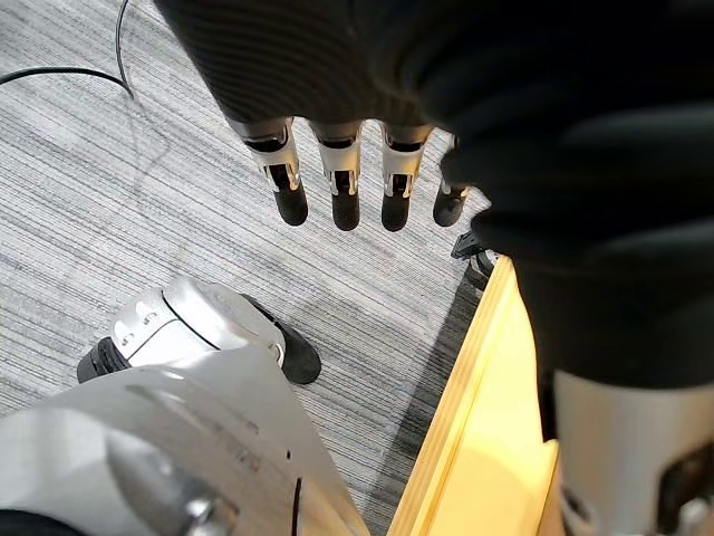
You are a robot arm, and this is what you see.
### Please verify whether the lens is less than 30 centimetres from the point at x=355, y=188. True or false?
true

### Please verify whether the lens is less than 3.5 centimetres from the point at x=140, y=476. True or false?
false

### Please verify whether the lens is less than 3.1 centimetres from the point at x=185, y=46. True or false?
false

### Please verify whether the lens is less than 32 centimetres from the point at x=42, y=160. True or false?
false

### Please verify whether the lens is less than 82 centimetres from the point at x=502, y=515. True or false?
true

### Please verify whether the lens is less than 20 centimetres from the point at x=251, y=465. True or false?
true

